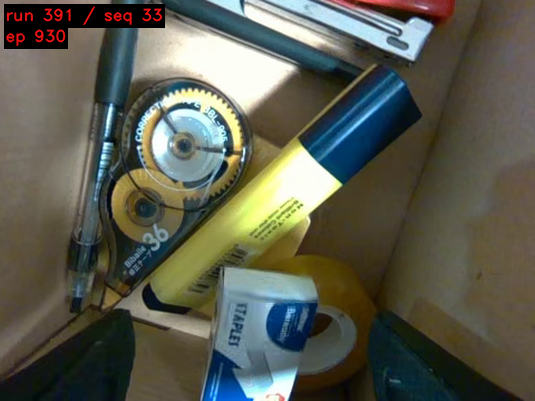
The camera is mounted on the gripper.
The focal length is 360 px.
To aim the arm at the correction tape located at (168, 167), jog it 1.2 in to the left and 0.9 in up.
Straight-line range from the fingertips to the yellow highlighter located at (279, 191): 1.8 in.
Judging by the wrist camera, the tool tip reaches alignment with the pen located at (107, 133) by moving up.
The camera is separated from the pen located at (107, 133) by 5.7 in.
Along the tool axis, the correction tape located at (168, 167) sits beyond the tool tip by 2.2 in.
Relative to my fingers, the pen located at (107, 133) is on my left.
